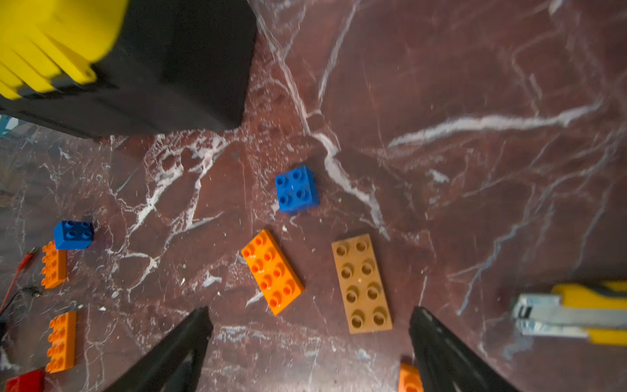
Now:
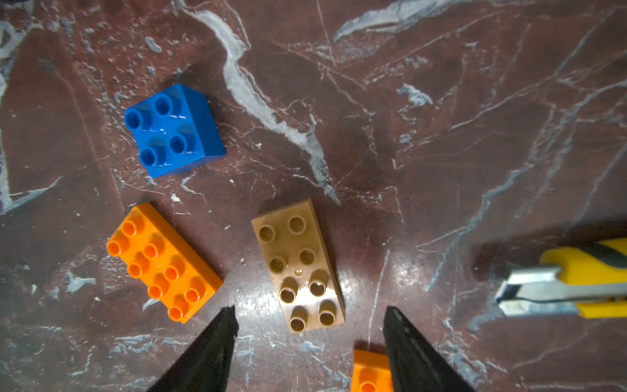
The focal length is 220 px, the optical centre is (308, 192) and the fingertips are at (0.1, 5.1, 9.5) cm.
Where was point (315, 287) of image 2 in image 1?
[371, 292]
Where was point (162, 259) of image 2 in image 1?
[272, 263]
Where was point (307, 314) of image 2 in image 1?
[364, 315]
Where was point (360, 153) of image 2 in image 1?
[403, 208]
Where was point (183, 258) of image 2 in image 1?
[284, 265]
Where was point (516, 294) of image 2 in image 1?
[529, 315]
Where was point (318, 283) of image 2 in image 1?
[373, 289]
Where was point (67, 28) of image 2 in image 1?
[250, 140]
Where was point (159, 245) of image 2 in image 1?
[272, 254]
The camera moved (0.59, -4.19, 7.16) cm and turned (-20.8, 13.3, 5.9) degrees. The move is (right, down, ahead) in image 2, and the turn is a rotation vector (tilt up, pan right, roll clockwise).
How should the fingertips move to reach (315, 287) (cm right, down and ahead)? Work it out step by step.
In image 1: (371, 292)
Lens distortion: small
Without the rotation = (371, 292) rotated by (20.8, -13.3, -5.9) degrees = (320, 200)
Shift in y = 200 − 287 = -87 px
Pixels from centre = 200 − 192 = 8 px
Depth = (focal length × move down − pixels from centre × move ahead) ÷ shift = (220 × (-4.19) − 8 × 7.16) ÷ (-87) = (-921.8 − 57.28) ÷ (-87) = -979.08 ÷ (-87) = 11.3 cm
Right of the camera ≈ 0.4 cm
Down from the camera ≈ 4.5 cm
Offset = (right, down, depth) − fingertips = (0.4, 4.5, 11.3) − (0.1, 5.1, 9.5) = (0.3, -0.6, 1.8) cm
Between the fingers? no
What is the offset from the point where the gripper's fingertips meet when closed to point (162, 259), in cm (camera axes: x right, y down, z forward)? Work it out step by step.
In image 1: (272, 263)
Lens distortion: small
Without the rotation = (272, 263) rotated by (20.8, -13.3, -5.9) degrees = (223, 188)
Shift in y = 188 − 259 = -71 px
Pixels from centre = 188 − 192 = -4 px
Depth = (focal length × move down − pixels from centre × move ahead) ÷ shift = (220 × (-4.19) − (-4) × 7.16) ÷ (-71) = (-921.8 − (-28.64)) ÷ (-71) = -893.16 ÷ (-71) = 12.6 cm
Right of the camera ≈ -8.3 cm
Down from the camera ≈ 3.6 cm
Offset = (right, down, depth) − fingertips = (-8.3, 3.6, 12.6) − (0.1, 5.1, 9.5) = (-8.4, -1.5, 3.1) cm
Between the fingers? no
